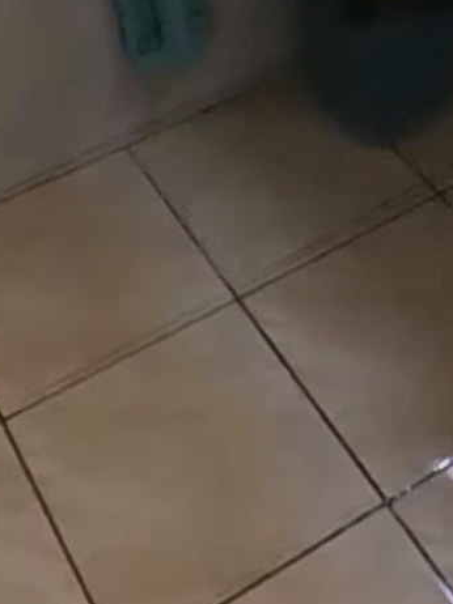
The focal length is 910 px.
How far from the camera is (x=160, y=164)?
123.8 centimetres

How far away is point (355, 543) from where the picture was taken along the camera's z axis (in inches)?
36.29

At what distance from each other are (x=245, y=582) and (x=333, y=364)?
27.2 cm

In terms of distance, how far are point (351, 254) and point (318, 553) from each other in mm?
385

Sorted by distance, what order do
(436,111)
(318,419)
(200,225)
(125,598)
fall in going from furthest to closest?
(200,225) → (436,111) → (318,419) → (125,598)

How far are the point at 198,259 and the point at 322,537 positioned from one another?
0.378 m

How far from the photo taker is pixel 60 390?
41.39 inches

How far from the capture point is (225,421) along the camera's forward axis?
101.5cm

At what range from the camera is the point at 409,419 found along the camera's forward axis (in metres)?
1.002

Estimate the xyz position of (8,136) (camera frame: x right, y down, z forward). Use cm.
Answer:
(-28.2, -21.5, 118.5)

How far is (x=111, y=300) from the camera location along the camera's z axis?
44.58 inches

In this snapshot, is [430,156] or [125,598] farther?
[430,156]

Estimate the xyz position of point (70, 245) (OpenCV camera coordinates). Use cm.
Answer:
(-20.2, -7.4, 118.7)

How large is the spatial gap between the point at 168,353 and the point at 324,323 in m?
0.188

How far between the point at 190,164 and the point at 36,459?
45.4 cm

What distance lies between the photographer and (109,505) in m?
0.971

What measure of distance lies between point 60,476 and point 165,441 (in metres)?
0.117

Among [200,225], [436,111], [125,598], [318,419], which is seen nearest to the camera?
[125,598]

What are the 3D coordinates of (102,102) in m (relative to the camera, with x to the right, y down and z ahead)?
(-0.159, -0.258, 1.175)

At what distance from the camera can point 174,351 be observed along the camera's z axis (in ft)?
3.545

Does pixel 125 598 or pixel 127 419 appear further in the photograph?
pixel 127 419

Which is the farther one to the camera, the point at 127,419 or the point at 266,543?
the point at 127,419

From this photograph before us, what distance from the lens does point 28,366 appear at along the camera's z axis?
42.70 inches
